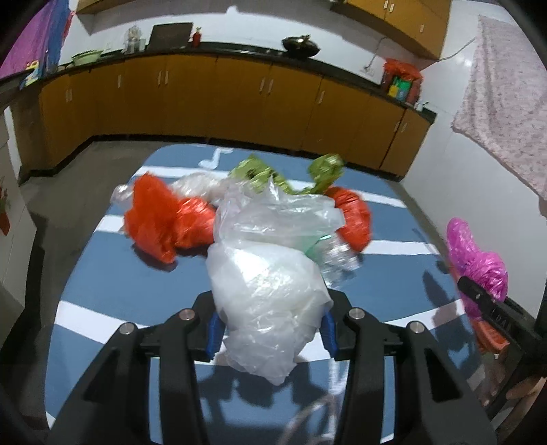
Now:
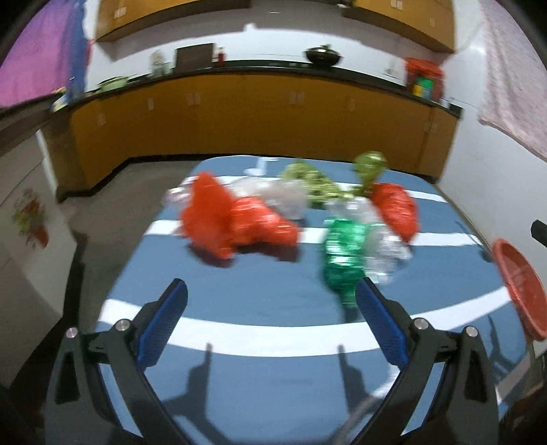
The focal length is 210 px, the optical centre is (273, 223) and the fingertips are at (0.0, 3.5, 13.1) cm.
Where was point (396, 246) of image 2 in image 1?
[343, 256]
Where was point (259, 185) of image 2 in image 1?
[209, 183]
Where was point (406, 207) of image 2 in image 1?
[358, 216]
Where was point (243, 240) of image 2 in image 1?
[186, 243]
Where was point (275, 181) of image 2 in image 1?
[224, 180]
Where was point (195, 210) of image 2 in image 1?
[137, 213]
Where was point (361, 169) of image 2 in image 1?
[316, 172]
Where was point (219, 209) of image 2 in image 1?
[161, 212]
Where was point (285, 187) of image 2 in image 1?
[232, 188]
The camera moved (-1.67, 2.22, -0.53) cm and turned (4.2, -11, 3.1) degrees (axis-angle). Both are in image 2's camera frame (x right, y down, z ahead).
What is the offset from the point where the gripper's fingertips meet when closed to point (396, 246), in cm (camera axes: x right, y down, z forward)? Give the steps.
In image 1: (343, 256)
Lens distortion: noticeable, but triangulation still works here
With the camera's turn undone = (343, 256) rotated by (-4.2, 11, -3.1) degrees = (395, 270)
Parallax in y = 270 - 246 = 24 px
Pixels from centre = 270 - 223 = 47 px
Depth = (focal length * move down - pixels from centre * move ahead) / parallax = (210 * 2.22 - 47 * (-0.53)) / 24 = (466.2 - (-24.91)) / 24 = 491.11 / 24 = 20.5 cm
Right of the camera: about 13.8 cm
Down from the camera: about 2.6 cm
From the fingertips = (right, down, depth) - fingertips = (13.8, 2.6, 20.5) - (0.0, 3.5, 13.1) = (13.8, -0.9, 7.4) cm
Between the fingers? no
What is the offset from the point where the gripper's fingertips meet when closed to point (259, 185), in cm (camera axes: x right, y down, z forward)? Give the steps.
In image 1: (209, 183)
Lens distortion: small
With the camera's turn undone = (209, 183) rotated by (-4.2, 11, -3.1) degrees = (250, 202)
Parallax in y = 202 - 185 = 17 px
Pixels from centre = 202 - 223 = -21 px
Depth = (focal length * move down - pixels from centre * move ahead) / parallax = (210 * 2.22 - (-21) * (-0.53)) / 17 = (466.2 - 11.13) / 17 = 455.07 / 17 = 26.8 cm
Right of the camera = (x - centre x) * depth / focal length = (259 - 273) * 26.8 / 210 = -1.8 cm
Down from the camera = (y - centre y) * depth / focal length = (185 - 223) * 26.8 / 210 = -4.8 cm
From the fingertips = (right, down, depth) - fingertips = (-1.8, -4.8, 26.8) - (0.0, 3.5, 13.1) = (-1.8, -8.3, 13.7) cm
Between the fingers? no
